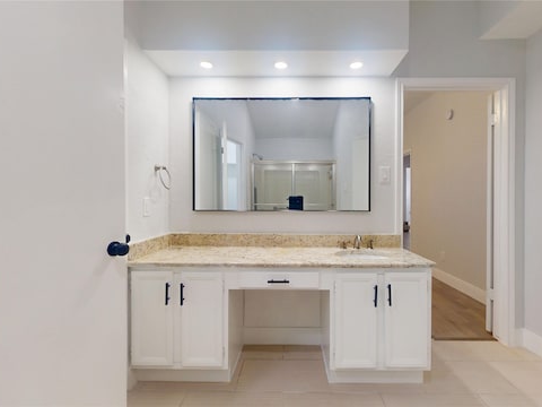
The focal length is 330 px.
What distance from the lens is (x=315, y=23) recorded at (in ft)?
7.10

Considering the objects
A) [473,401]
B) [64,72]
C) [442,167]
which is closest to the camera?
[64,72]

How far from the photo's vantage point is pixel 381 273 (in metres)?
1.97

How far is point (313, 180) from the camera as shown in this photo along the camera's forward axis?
2.66m

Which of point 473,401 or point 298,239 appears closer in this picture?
point 473,401

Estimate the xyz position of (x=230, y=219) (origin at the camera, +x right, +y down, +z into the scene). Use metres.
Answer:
(-0.32, 0.13, 2.70)

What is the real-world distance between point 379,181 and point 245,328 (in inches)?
63.2

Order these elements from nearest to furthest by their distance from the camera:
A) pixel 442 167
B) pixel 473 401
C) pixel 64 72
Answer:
pixel 64 72
pixel 473 401
pixel 442 167

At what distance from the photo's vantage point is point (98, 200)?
43.1 inches

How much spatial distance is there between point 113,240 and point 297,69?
187 cm

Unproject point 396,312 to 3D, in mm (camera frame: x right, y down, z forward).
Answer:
(762, 656, 1955)

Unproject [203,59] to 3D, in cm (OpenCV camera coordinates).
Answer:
(-46, -100, 234)

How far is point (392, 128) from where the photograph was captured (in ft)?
8.43

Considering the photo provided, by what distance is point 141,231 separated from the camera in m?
2.27

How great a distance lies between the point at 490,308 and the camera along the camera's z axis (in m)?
2.81

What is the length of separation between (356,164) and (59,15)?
2.09 m

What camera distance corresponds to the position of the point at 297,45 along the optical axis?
7.15 ft

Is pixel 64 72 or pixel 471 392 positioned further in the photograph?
pixel 471 392

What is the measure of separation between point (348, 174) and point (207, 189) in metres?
1.13

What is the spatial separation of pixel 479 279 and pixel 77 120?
165 inches

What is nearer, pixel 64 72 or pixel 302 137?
pixel 64 72

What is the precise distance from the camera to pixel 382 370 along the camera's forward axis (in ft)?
6.55

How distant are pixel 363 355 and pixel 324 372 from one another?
1.29ft
